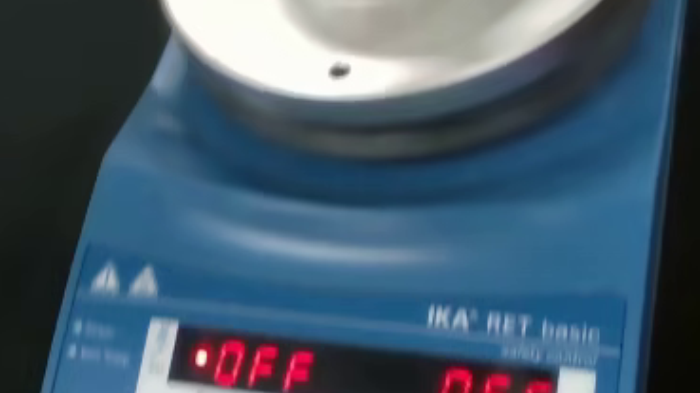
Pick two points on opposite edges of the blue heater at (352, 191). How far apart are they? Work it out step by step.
Real span ~ 16.1 cm
Edges: (110, 148), (657, 246)
Span in the image = sqrt((657 - 110)**2 + (246 - 148)**2) = 556 px
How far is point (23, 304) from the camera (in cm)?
40.1
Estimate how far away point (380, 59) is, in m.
0.31
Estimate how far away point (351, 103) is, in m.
0.31
